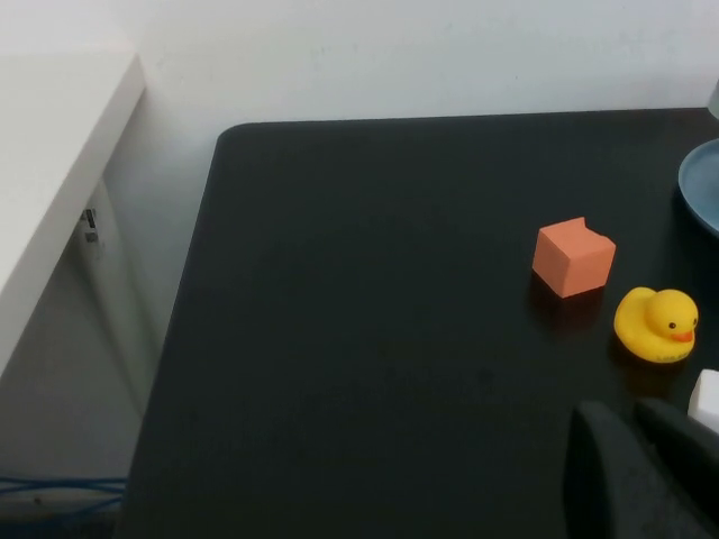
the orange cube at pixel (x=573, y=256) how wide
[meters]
roughly 0.061 m
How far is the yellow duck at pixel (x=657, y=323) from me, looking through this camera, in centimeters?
The camera is 43.3 cm from the yellow duck at pixel (x=657, y=323).
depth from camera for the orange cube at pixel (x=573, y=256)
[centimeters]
I'd estimate 47.2 cm.
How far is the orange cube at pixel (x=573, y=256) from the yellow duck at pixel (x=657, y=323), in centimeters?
About 7.1 cm apart.
